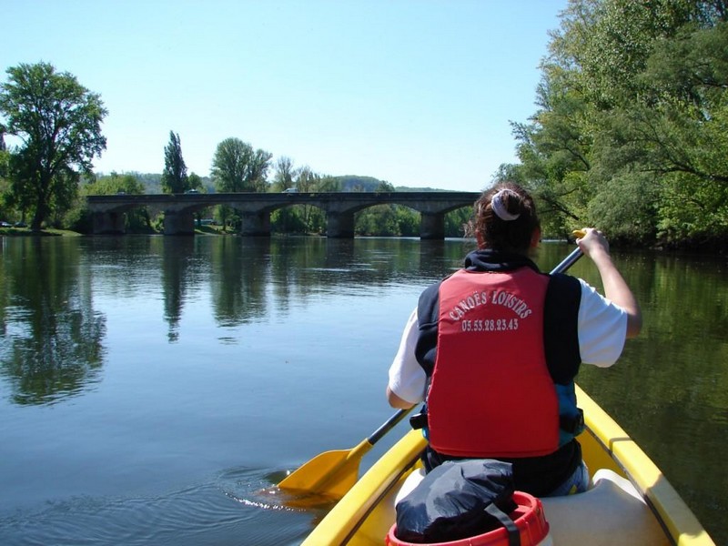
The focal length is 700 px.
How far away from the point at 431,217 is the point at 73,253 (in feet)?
118

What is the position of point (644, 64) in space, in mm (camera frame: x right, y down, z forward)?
(9988, -7430, 24953)

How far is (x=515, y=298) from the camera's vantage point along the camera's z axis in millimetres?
2336

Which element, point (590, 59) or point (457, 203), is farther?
point (457, 203)

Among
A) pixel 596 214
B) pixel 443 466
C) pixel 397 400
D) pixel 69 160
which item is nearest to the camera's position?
pixel 443 466

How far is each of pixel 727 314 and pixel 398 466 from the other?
34.0 ft

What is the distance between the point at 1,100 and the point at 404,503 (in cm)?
6079

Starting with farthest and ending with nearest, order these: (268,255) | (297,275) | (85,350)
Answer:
(268,255) → (297,275) → (85,350)

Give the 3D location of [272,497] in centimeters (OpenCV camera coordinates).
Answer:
(-59, 145, 454)

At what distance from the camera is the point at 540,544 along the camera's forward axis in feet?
6.69

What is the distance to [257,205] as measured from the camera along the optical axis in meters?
67.9

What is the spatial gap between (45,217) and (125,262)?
41568mm

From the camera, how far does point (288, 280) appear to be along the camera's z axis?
59.9 ft

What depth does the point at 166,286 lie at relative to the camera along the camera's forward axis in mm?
16547

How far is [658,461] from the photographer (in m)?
4.85

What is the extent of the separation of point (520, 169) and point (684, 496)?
36640 millimetres

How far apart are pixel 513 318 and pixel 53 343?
8243 mm

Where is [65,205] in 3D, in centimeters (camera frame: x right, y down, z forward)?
(-2483, -563, 5825)

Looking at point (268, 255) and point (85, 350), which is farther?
point (268, 255)

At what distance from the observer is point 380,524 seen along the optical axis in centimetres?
285

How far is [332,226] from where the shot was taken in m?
65.6

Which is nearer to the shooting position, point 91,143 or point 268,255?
point 268,255

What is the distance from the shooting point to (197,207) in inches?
2783
